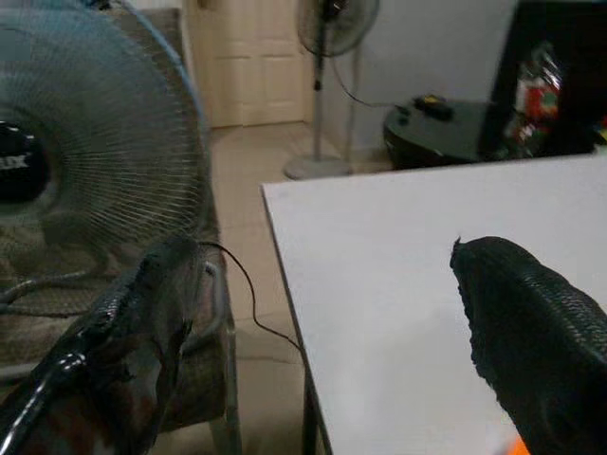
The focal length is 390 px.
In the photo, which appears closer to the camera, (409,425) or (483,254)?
(483,254)

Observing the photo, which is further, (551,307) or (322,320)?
(322,320)

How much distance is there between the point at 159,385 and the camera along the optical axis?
0.074 m

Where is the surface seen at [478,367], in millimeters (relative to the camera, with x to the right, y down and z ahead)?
(42, 35, 92)

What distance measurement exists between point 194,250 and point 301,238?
31.7cm

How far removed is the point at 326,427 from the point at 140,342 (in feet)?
0.698

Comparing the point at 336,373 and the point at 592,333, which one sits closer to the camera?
the point at 592,333

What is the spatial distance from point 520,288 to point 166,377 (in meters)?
0.071

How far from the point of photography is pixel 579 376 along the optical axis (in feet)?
0.194

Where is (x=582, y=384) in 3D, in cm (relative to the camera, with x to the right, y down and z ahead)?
(4.3, 2.5, 5.9)

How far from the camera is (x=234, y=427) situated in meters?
0.656

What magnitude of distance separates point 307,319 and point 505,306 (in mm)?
248

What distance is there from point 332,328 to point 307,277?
0.065 meters

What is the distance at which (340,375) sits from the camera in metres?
0.271

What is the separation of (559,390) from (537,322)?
0.011 m

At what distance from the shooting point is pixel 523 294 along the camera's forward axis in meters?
0.072

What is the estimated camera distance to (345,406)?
25.4 cm

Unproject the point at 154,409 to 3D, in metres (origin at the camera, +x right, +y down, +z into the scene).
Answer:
(-0.028, 0.035, 0.072)

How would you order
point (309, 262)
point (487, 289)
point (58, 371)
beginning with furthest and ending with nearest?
point (309, 262) → point (487, 289) → point (58, 371)

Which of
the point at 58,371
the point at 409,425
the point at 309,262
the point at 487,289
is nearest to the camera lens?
the point at 58,371

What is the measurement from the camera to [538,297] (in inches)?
2.73

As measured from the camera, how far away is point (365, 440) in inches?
9.28

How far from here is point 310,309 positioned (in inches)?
12.72
